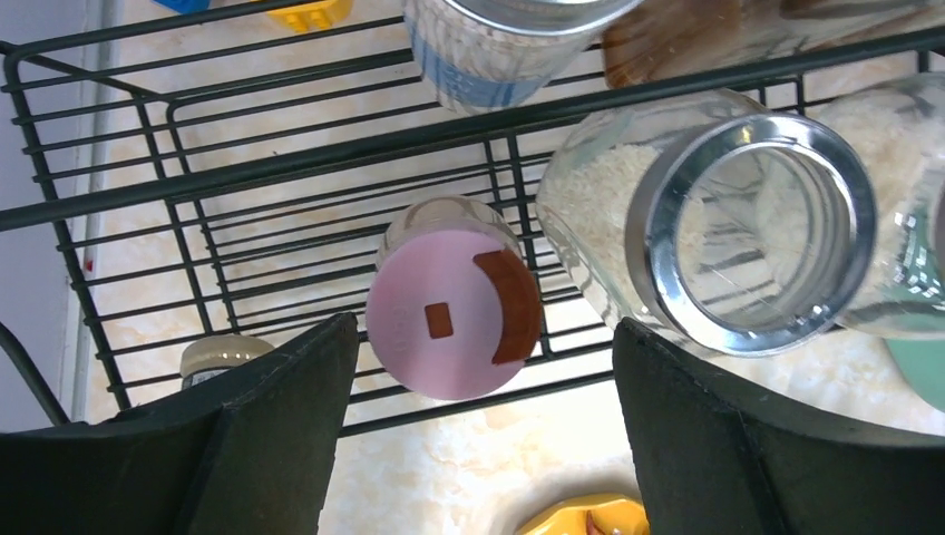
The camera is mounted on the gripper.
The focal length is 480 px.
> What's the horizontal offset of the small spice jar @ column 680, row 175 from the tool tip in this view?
The left/right gap between the gripper fingers and the small spice jar @ column 680, row 175 measures 54 millimetres to the right.
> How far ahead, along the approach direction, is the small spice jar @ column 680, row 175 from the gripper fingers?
The small spice jar @ column 680, row 175 lies ahead of the gripper tips, along the gripper axis, by 21 millimetres.
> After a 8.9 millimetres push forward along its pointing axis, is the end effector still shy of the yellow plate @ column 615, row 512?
Yes.
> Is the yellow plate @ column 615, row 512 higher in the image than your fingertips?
No.
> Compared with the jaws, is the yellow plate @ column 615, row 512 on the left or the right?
Measured against the claw, the yellow plate @ column 615, row 512 lies right.
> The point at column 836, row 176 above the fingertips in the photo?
Yes.
